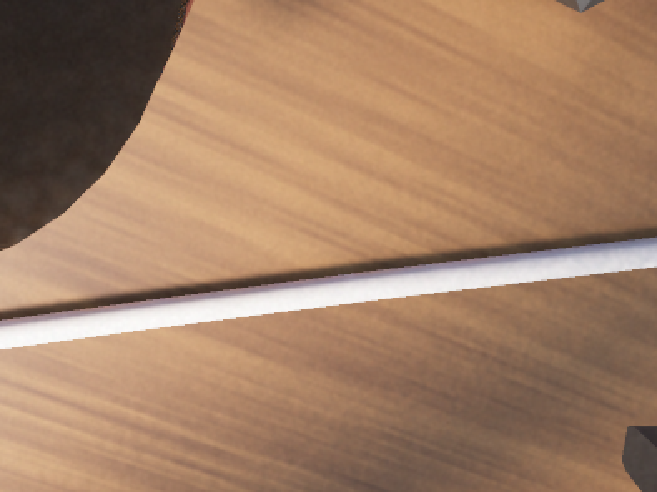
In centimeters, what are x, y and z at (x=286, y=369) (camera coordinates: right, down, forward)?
(-0.9, 2.7, 17.3)

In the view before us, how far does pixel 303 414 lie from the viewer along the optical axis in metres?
0.18

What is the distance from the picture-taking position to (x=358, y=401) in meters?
0.18

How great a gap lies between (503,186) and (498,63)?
2.3cm

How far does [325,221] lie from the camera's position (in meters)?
0.16

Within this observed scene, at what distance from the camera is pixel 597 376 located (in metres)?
0.18

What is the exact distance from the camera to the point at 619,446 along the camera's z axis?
0.19 meters

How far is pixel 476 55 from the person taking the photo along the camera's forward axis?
14.8 centimetres

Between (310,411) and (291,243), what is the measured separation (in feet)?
0.13

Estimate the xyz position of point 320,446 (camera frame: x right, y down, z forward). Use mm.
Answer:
(-2, 45, 182)

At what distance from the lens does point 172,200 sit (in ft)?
0.51

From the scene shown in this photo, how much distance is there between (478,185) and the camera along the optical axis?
0.521ft

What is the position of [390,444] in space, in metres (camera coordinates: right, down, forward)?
(0.014, 0.045, 0.184)

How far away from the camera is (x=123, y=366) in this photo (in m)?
0.17
